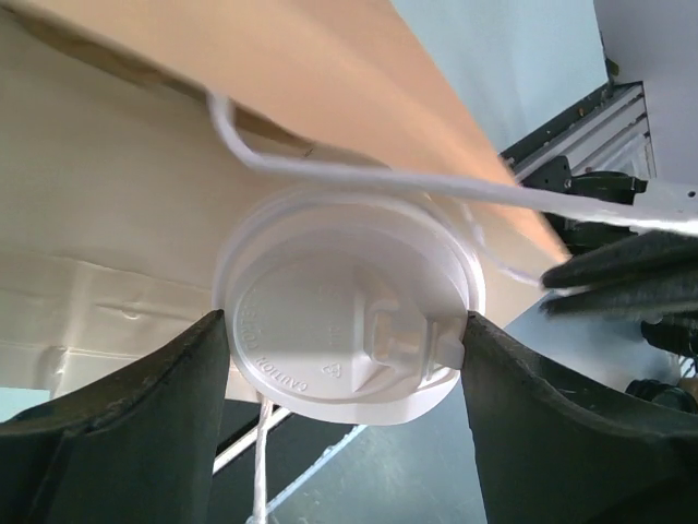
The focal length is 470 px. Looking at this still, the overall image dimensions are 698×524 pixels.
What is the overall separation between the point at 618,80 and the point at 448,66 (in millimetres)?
372

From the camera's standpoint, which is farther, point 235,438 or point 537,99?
point 537,99

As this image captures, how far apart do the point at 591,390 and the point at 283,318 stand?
88mm

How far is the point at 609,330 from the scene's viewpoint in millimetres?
702

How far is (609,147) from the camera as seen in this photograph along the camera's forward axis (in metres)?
0.647

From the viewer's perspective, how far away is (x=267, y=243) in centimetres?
13.6

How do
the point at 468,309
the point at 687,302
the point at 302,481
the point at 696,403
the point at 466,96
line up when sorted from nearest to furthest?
the point at 687,302 → the point at 468,309 → the point at 302,481 → the point at 466,96 → the point at 696,403

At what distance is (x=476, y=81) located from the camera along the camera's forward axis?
19.75 inches

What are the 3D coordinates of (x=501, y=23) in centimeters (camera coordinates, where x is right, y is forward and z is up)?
(16.8, 51.3, 26.3)

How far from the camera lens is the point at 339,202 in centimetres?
13.4

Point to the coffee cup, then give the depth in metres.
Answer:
(323, 274), 0.139 metres

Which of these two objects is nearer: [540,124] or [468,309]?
[468,309]

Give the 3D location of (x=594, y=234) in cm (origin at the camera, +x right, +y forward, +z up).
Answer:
(23.2, 43.9, 2.6)

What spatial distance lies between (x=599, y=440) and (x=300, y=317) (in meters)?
0.094

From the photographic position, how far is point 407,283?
5.45 inches

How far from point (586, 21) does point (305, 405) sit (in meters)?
0.648

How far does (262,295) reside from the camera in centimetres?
14.1

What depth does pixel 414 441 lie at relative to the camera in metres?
0.510
